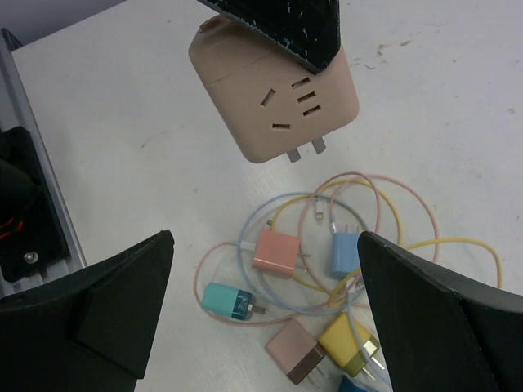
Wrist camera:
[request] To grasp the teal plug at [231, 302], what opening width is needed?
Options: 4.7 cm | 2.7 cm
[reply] 2.7 cm
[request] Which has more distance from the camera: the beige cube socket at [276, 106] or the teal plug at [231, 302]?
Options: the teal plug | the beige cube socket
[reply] the teal plug
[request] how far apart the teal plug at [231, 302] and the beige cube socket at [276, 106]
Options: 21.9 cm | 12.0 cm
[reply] 21.9 cm
